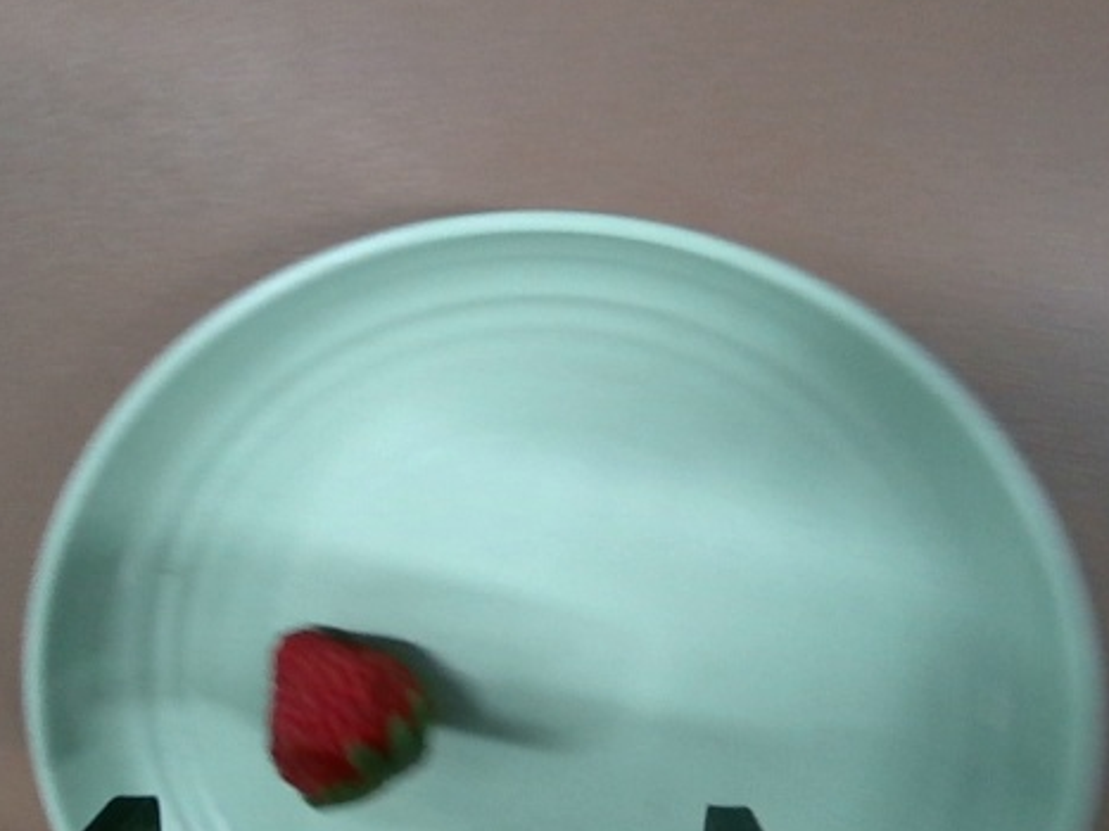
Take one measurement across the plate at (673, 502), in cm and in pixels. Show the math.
Actual size: about 19.4 cm
Edges: (24, 641), (1095, 641)
Apparent size = 1095 - 24 = 1071 px
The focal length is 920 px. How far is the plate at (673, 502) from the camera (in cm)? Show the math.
Distance from the camera = focal length * actual size / apparent size = 920 * 19.4 / 1071 = 16.7 cm
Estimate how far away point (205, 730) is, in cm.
20.0
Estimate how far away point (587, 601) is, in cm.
18.8
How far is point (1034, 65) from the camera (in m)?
0.16
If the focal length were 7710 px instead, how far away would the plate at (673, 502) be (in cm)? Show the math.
Distance from the camera = focal length * actual size / apparent size = 7710 * 19.4 / 1071 = 139.7 cm
